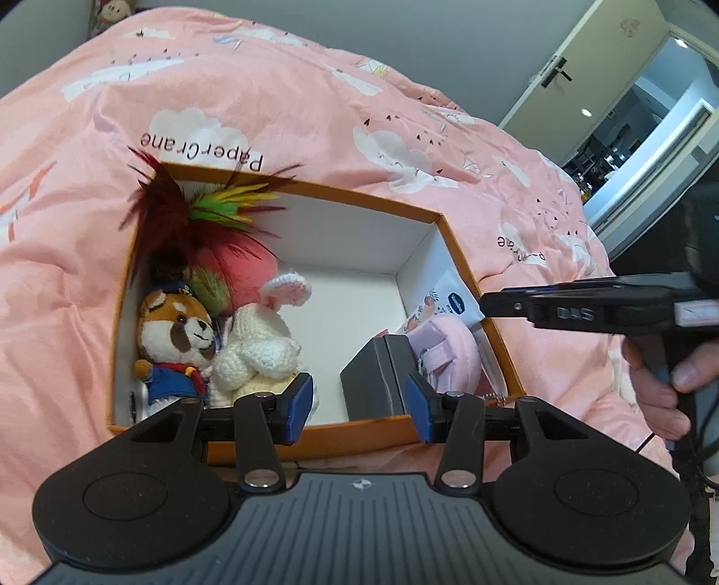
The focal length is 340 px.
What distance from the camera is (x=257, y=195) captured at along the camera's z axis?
264mm

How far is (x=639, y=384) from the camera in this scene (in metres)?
0.148

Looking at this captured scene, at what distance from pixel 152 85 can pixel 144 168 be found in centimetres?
14.6

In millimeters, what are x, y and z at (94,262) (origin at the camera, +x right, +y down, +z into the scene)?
(-228, -33, 217)

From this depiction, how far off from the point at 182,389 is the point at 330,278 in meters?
0.217

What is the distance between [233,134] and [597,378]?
55.5cm

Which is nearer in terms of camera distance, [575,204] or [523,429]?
[523,429]

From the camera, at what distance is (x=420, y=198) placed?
0.520m

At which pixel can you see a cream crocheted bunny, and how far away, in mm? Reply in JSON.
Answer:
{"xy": [255, 346], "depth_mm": 211}

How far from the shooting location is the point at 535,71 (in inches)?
57.83

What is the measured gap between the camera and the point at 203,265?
9.86 inches

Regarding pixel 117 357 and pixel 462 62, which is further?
pixel 462 62

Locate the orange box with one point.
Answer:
[359,434]

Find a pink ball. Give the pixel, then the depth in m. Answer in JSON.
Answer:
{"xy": [234, 269], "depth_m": 0.260}

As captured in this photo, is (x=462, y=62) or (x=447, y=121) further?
(x=462, y=62)

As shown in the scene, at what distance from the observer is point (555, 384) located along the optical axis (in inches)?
12.01

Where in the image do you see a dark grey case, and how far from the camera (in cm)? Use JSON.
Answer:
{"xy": [375, 383], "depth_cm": 26.1}

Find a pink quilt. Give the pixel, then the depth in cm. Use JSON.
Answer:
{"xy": [269, 90], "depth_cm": 40.2}

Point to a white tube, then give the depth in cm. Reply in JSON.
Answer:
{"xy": [454, 299], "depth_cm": 31.0}

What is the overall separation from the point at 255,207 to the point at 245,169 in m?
0.163

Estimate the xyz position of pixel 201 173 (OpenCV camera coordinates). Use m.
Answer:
(-0.134, -0.107, 0.242)

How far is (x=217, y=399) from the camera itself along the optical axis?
0.218 m

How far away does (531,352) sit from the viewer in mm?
333
